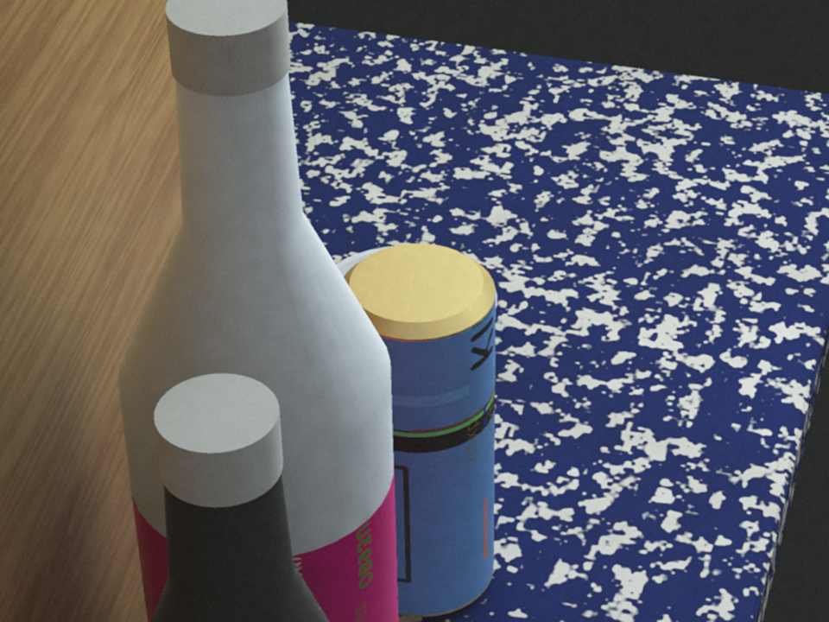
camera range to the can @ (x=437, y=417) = 72.7 cm
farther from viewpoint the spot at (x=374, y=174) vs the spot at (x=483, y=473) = the spot at (x=374, y=174)
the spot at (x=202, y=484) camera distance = 51.3 cm
